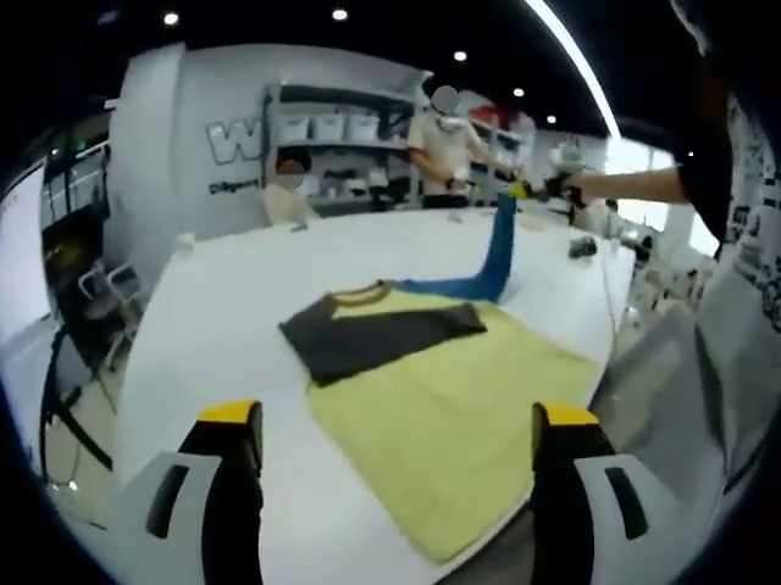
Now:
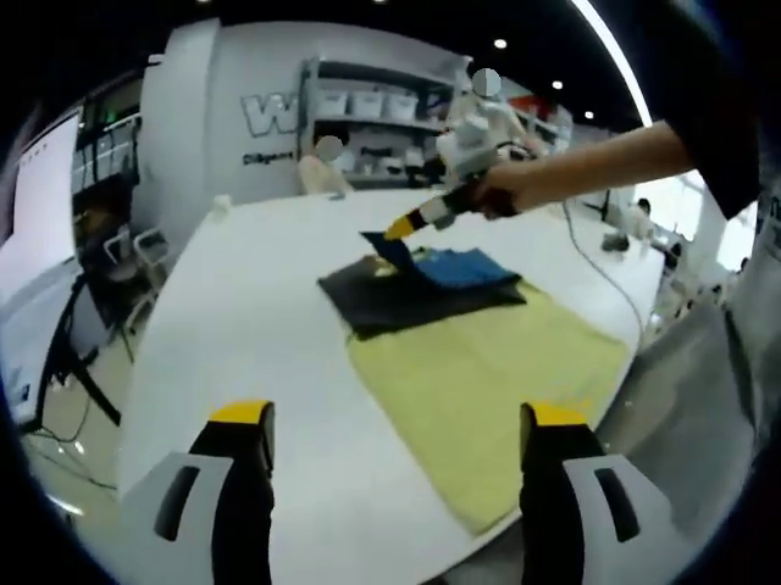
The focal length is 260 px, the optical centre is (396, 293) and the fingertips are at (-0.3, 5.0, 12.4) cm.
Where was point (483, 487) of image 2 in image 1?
[448, 520]
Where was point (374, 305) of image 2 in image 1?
[334, 348]
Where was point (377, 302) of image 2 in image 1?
[338, 345]
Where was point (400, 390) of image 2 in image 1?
[362, 434]
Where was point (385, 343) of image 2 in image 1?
[345, 387]
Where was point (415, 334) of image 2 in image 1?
[375, 375]
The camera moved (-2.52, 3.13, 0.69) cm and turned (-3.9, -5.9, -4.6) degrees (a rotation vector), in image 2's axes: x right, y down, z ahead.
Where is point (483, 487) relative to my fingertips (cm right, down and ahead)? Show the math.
Same point in image 1: (448, 520)
Lens distortion: too large to triangulate
Depth by eye ≈ 15.6 cm
Right of the camera ≈ 7.0 cm
Down from the camera ≈ 15.7 cm
Offset = (right, down, depth) - fingertips = (7.0, 15.7, 15.6) - (-0.3, 5.0, 12.4) = (7.3, 10.7, 3.2) cm
Between the fingers? no
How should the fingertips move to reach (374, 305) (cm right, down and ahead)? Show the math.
Same point in image 1: (334, 348)
Lens distortion: too large to triangulate
Depth by eye ≈ 35.8 cm
Right of the camera = (x - centre x) * depth / focal length = (374 - 396) * 35.8 / 260 = -3.0 cm
Down from the camera = (y - centre y) * depth / focal length = (305 - 293) * 35.8 / 260 = 1.7 cm
Offset = (right, down, depth) - fingertips = (-3.0, 1.7, 35.8) - (-0.3, 5.0, 12.4) = (-2.7, -3.3, 23.4) cm
Between the fingers? no
